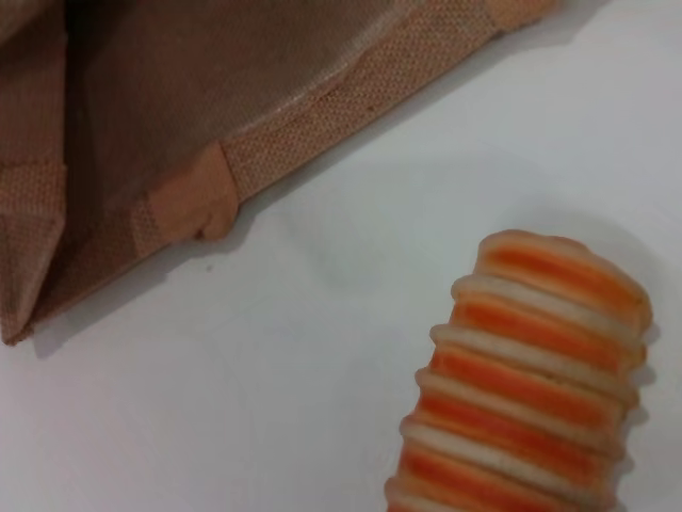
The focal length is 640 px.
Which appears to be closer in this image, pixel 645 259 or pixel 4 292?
pixel 645 259

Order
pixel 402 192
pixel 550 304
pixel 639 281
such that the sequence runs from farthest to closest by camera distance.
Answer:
pixel 402 192 > pixel 639 281 > pixel 550 304

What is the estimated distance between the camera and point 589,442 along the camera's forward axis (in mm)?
176

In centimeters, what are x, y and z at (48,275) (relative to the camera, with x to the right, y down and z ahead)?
(-13.5, 0.8, 29.4)

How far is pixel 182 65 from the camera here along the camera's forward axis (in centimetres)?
31.4

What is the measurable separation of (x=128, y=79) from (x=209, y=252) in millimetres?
110

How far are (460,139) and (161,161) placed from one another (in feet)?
0.447

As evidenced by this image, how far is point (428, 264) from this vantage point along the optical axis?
0.244 metres

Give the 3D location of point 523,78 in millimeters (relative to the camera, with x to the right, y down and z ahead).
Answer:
(70, -71, 258)

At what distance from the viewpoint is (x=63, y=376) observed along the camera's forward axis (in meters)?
0.281

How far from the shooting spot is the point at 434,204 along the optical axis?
0.825 feet

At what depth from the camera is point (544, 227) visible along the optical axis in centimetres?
23.4

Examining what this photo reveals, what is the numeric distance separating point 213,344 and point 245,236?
0.155 ft

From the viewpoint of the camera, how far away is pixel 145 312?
279mm

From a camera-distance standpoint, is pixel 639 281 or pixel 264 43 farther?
pixel 264 43

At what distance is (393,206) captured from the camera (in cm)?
25.7

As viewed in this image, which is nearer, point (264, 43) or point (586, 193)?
point (586, 193)

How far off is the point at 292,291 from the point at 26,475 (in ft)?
0.444

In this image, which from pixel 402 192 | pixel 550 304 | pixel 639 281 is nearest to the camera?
pixel 550 304

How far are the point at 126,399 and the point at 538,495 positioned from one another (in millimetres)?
171

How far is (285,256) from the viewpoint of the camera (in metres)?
0.265

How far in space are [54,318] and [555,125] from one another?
0.230m

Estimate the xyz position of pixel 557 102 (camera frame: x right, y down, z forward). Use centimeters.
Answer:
(8.0, -5.9, 25.0)
